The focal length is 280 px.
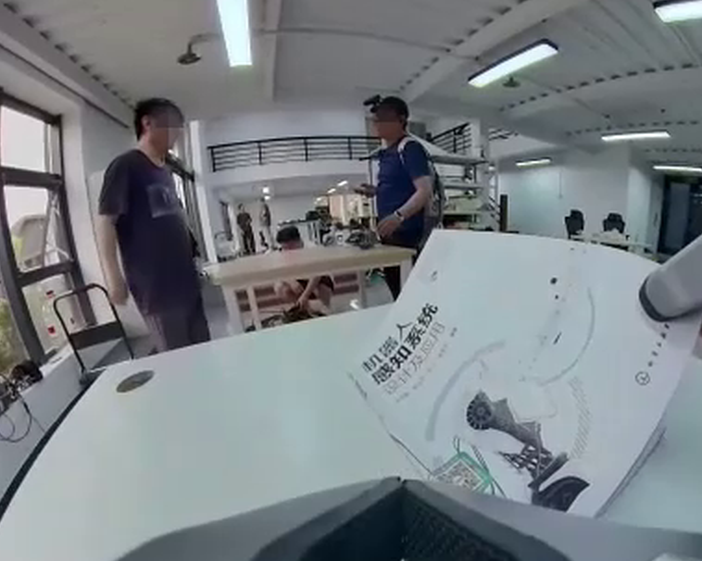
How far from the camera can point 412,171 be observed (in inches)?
65.88

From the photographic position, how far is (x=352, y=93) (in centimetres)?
396.3

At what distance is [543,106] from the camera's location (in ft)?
11.777

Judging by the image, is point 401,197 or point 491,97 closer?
point 401,197

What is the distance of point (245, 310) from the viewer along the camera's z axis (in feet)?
11.653

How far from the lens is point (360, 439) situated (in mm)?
192

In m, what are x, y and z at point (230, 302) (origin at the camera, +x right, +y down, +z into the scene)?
(-0.566, 0.089, 1.297)

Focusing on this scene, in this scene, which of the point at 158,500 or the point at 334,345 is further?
the point at 334,345

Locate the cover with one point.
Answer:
(532,367)

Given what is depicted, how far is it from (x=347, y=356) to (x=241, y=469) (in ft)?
0.610

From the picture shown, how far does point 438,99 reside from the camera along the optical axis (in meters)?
4.060

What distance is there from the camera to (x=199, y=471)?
0.176 meters

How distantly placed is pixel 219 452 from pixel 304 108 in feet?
15.058

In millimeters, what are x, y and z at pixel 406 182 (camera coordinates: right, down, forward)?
(328, -617, 1722)

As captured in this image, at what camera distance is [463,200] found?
421.2 cm

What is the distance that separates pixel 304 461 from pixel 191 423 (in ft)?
0.455

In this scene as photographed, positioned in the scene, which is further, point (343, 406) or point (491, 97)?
point (491, 97)

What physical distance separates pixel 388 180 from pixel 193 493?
1.844 meters
